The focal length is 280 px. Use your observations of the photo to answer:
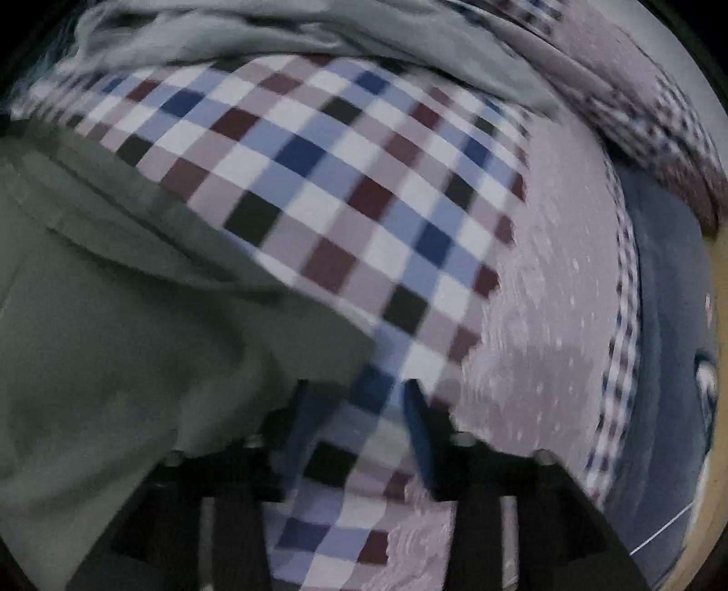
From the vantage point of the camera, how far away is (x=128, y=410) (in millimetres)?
107

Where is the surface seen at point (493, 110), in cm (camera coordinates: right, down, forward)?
(14.9, -22.7, 22.0)

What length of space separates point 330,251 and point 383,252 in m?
0.03

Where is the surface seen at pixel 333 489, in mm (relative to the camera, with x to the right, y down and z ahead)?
(-15, 100, 139)

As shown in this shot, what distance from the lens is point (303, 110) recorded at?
158mm

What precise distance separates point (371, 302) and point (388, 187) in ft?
0.26

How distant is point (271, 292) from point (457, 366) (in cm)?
12.6

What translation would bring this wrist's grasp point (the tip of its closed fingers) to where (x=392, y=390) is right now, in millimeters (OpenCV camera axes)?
(19, 8, 33)

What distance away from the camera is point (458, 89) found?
0.681ft

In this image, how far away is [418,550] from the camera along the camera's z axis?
0.14 m

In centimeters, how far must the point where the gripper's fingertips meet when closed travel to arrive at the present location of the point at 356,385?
2.7

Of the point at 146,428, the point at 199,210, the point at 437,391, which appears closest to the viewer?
the point at 146,428

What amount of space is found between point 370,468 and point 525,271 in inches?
7.58

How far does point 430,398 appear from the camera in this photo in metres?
0.17

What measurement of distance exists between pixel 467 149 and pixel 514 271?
11.2 cm

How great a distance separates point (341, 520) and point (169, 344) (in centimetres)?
13.9

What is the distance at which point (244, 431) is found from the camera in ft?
0.43

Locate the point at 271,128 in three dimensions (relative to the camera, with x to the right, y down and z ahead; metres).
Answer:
(-0.059, -0.127, 0.152)

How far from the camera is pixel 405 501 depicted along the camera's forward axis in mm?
151

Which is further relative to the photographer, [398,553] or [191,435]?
[398,553]

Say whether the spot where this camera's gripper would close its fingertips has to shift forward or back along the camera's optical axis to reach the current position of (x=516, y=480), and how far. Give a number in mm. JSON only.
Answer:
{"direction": "back", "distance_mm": 65}

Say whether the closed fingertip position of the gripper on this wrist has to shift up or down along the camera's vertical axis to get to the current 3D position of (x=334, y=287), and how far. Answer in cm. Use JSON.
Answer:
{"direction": "up", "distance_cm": 5.2}

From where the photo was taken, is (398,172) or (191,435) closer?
(191,435)

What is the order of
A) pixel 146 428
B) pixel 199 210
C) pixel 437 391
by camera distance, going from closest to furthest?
1. pixel 146 428
2. pixel 199 210
3. pixel 437 391

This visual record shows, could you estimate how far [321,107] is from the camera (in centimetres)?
16.3

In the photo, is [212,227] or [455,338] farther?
[455,338]

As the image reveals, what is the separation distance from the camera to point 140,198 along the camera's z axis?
0.12 meters
